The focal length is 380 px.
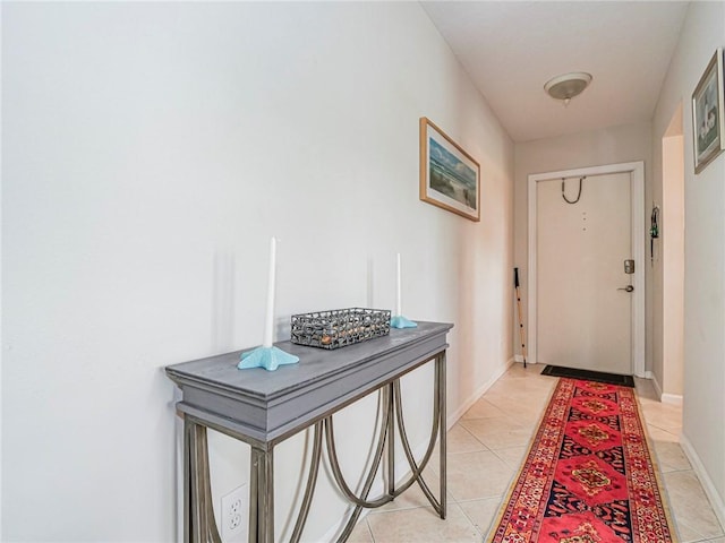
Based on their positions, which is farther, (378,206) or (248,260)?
(378,206)

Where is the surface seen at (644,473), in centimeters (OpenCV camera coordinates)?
(141, 101, 193)

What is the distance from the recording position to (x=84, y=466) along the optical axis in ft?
2.48

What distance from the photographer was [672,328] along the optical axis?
2951mm

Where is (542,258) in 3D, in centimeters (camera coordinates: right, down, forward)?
(194, -14, 417)

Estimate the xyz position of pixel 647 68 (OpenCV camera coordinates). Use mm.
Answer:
(2009, -1434, 2715)

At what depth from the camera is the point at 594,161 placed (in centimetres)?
386

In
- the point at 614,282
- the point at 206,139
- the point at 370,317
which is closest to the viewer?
the point at 206,139

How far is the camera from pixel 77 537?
2.45ft

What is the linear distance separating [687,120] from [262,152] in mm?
2547

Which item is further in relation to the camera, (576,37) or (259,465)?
(576,37)

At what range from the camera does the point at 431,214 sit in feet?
7.36

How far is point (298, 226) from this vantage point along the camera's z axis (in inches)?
50.1

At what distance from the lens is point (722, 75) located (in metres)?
1.60

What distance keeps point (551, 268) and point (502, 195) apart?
39.9 inches

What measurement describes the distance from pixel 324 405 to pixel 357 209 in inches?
35.3

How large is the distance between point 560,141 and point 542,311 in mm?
1804

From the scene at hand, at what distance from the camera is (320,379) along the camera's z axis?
2.80 feet

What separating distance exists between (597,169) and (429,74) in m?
2.53

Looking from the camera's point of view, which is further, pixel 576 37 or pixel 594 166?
pixel 594 166

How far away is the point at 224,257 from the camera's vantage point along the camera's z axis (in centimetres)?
103

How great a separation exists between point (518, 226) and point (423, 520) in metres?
3.41

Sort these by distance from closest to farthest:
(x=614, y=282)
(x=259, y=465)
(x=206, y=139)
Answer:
(x=259, y=465), (x=206, y=139), (x=614, y=282)
